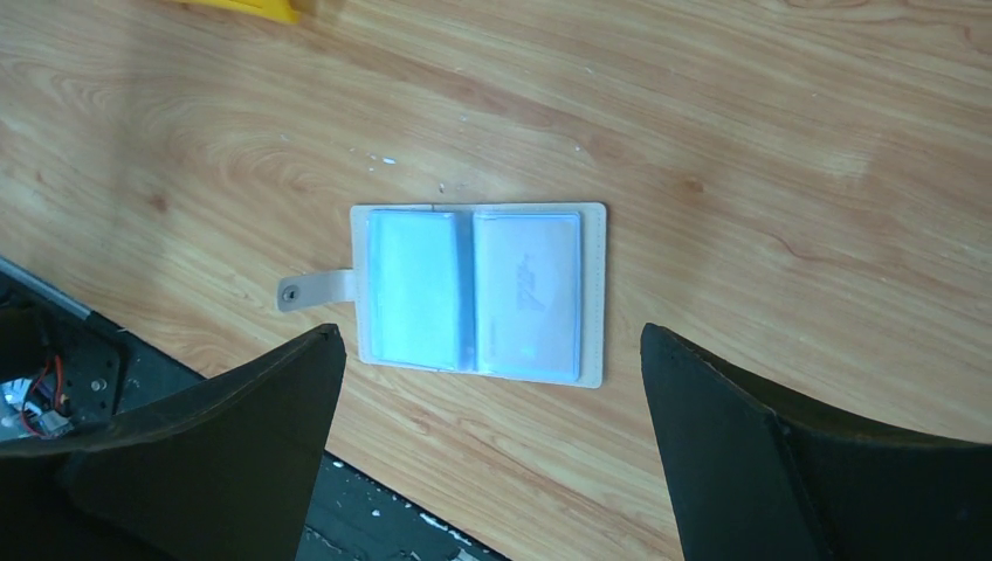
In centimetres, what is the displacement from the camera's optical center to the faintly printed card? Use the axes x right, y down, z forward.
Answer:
(2.1, 0.9, 28.7)
